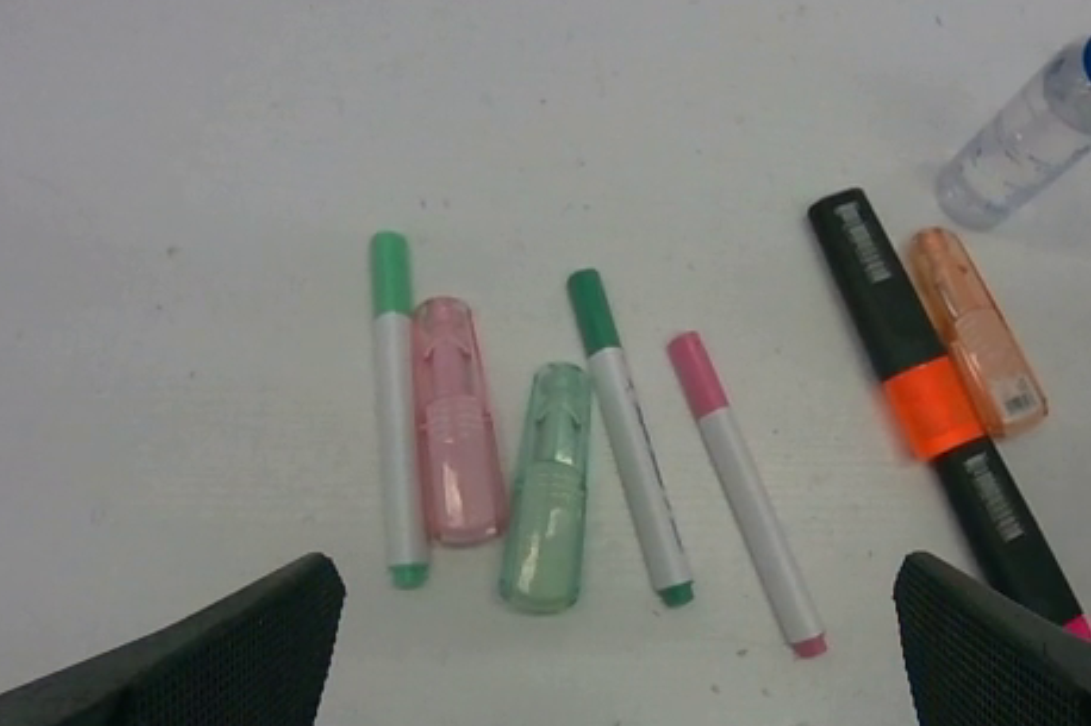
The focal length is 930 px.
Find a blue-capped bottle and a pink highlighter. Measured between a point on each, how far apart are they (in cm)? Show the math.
Blue-capped bottle: at (1080, 98), depth ~ 28.6 cm
Pink highlighter: at (460, 474), depth ~ 30.9 cm
Offset across the image ~ 22.9 cm
Depth offset = 30.9 - 28.6 = 2.3 cm
Distance = sqrt(offset across the image**2 + depth offset**2) = sqrt(22.9**2 + 2.3**2) = 23.0 cm
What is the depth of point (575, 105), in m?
0.350
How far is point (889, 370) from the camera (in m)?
0.340
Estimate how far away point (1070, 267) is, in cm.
37.2
